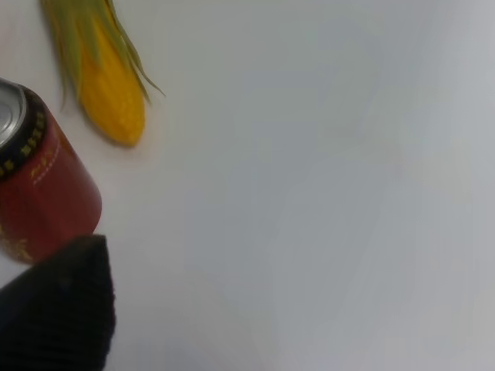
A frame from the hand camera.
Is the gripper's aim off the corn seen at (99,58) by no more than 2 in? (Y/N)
N
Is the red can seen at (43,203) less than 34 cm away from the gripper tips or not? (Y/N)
Y
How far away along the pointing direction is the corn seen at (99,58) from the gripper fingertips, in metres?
0.308 m
